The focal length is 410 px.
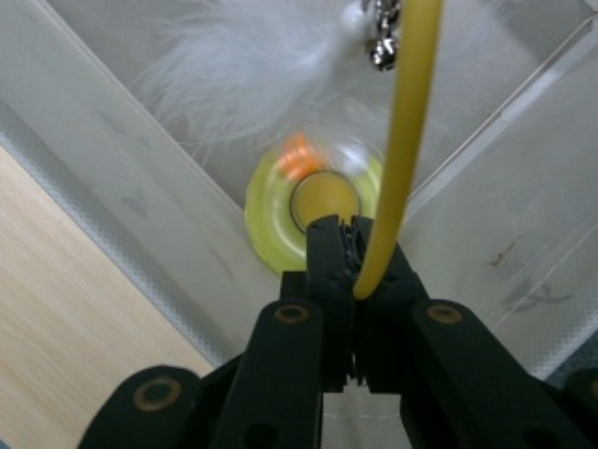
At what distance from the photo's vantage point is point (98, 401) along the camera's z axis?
1.029 ft

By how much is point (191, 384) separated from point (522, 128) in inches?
10.02

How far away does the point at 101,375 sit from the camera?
0.311 metres

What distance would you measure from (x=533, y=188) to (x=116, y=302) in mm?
281

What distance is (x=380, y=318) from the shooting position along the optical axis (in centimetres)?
8.0

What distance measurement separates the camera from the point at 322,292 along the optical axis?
8.3 centimetres

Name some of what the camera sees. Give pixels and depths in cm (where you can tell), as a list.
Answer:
- yellow rod (400,141)
- small metal bell (382,45): 27.1 cm
- white fabric bin (85,178)
- blurred yellow disc (275,210)
- white feather tuft (242,64): 28.1 cm

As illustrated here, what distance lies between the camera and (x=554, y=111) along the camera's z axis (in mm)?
224

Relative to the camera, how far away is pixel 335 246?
99mm

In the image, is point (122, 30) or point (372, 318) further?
point (122, 30)

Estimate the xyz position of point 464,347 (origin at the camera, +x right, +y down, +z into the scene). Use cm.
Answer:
(2.6, 1.9, 6.3)

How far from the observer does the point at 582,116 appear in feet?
0.616

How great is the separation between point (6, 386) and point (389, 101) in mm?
355

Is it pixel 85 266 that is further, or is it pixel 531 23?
pixel 85 266

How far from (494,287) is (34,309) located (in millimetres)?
317

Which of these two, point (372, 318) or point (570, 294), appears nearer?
point (372, 318)

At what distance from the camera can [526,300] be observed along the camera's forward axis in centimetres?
12.1

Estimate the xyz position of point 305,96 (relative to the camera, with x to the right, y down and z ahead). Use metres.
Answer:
(0.005, -0.089, 0.282)
